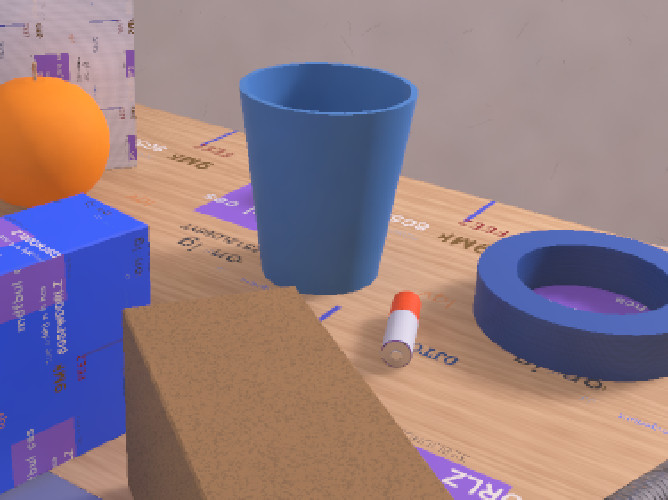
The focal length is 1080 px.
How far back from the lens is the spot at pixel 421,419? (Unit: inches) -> 17.9
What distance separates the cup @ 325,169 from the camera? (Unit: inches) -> 20.2
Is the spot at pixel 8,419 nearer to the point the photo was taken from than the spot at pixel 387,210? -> yes
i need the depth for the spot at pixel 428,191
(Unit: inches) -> 27.1
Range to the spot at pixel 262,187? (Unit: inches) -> 21.0
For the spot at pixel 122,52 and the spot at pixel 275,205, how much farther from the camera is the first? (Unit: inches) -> 5.2
